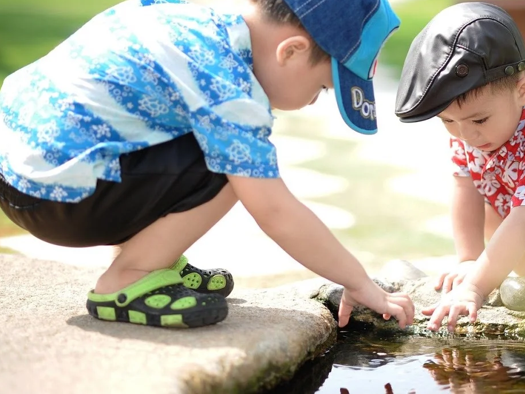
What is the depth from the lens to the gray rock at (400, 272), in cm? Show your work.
Opposite edges: (379, 273), (426, 273)
True size parallel to the image plane ≈ 13.8 cm
Size in the image = 426 - 379 = 47 px
Focal length ≈ 990 px
Distance from the camera = focal length · true size / size in the image = 990 · 13.8 / 47 = 290.7 cm
